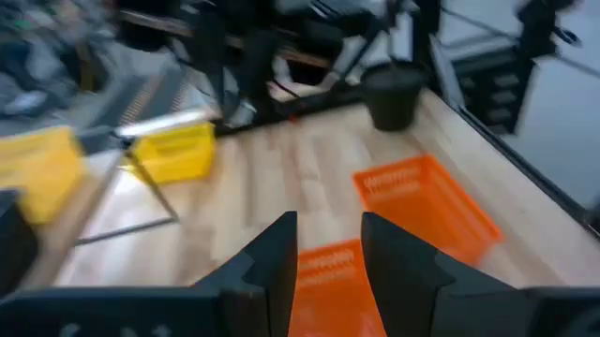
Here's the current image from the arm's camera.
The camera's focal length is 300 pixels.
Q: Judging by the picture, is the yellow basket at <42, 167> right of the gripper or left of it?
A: Left.
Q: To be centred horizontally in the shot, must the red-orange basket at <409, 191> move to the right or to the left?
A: Left.
